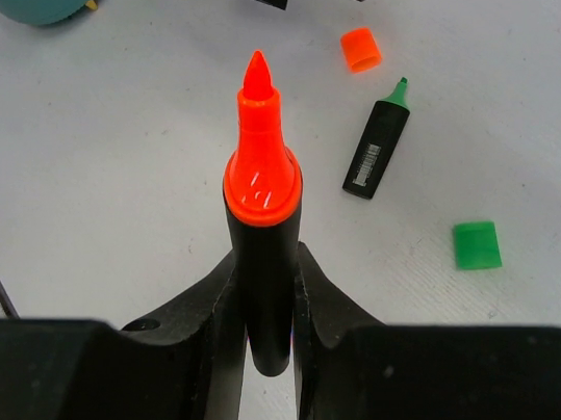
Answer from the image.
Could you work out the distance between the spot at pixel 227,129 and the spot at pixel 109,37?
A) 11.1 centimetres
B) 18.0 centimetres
B)
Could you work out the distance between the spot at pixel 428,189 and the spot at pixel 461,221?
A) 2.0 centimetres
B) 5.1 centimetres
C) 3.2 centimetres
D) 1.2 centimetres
C)
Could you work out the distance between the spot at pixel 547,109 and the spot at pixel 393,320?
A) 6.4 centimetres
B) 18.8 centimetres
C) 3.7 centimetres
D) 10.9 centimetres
B)
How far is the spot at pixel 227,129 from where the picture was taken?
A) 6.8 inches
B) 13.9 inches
B)
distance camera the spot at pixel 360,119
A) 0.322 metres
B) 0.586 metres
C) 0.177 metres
A)
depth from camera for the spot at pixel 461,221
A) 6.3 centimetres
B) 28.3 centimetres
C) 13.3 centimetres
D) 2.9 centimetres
B)
